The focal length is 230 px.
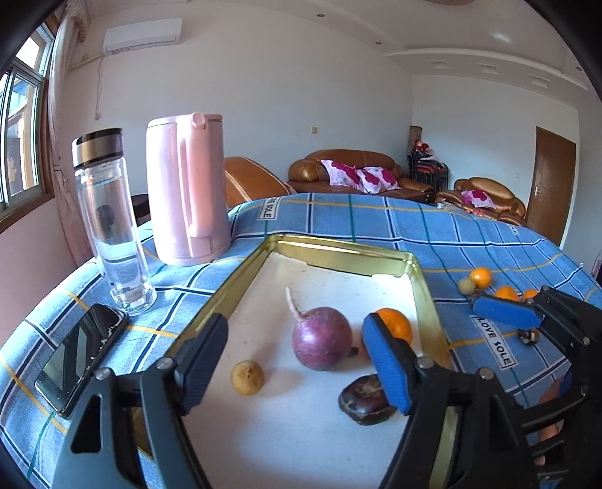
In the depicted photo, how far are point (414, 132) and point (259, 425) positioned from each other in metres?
4.985

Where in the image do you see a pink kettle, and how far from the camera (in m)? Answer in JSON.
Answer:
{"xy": [186, 188], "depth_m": 0.264}

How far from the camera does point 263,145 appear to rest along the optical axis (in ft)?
7.873

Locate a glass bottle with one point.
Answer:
(113, 226)

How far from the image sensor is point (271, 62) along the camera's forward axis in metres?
1.932

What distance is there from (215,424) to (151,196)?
31.2cm

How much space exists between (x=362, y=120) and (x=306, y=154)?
1.204m

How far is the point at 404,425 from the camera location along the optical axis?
122 mm

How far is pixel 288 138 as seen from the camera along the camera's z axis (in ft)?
8.251

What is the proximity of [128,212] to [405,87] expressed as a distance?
4946 mm

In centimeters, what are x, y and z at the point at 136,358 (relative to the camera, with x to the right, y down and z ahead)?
(-15.6, 10.0, 17.2)

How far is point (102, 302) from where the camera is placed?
22.4cm

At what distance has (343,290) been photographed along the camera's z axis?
27.4cm

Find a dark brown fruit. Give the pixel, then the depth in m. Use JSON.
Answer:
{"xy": [365, 400], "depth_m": 0.126}

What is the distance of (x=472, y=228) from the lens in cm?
39.0

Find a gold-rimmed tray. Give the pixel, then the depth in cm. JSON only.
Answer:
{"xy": [339, 250], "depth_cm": 29.7}

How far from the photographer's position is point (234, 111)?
203.2 cm

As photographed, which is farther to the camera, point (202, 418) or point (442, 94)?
point (442, 94)

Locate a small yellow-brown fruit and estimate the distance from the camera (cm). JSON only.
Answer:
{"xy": [247, 377], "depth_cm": 15.4}

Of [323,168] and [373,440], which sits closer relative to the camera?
[373,440]

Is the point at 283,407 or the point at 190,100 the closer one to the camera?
the point at 283,407

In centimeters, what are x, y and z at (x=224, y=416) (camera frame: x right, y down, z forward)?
(-5.1, 11.6, 13.3)

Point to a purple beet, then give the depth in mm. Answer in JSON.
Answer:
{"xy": [323, 343], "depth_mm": 154}
